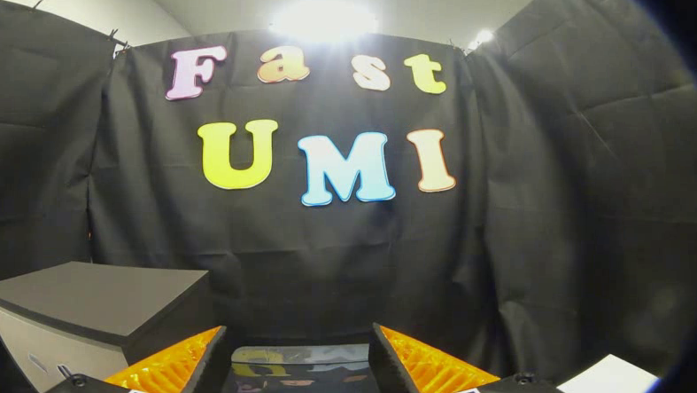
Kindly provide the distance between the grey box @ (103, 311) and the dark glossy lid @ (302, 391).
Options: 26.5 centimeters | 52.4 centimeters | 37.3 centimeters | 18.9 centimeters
37.3 centimeters
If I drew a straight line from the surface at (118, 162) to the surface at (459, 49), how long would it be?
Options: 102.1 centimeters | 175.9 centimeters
175.9 centimeters
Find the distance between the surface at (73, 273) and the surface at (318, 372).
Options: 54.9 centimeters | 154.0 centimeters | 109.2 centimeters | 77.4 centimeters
54.9 centimeters
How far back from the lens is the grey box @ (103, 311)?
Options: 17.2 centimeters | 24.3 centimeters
24.3 centimeters
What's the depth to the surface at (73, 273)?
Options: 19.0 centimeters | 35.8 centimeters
35.8 centimeters
